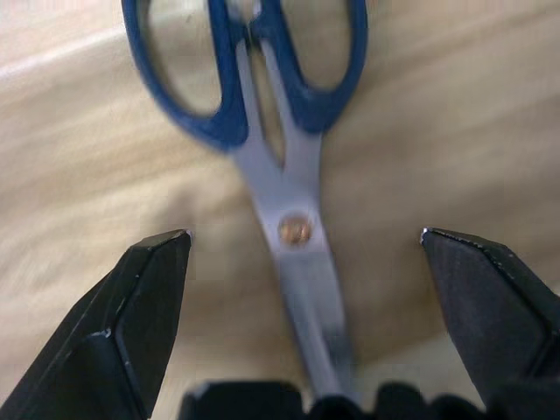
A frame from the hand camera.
Camera-wise, the spot at pixel (472, 303) or the spot at pixel (228, 303), which is closer? Answer: The spot at pixel (472, 303)
Along the viewing direction, how far away is the spot at pixel (107, 180)? Round it. Answer: 12 centimetres
Compute the depth of the spot at pixel (270, 100) in camera coordinates. Round it. Answer: 11 centimetres
What distance is there between the spot at pixel (406, 104) and the spot at pixel (65, 95)? Round it. Answer: 12 centimetres
What is the depth value of the spot at pixel (65, 95)? Round it. Answer: 12 centimetres
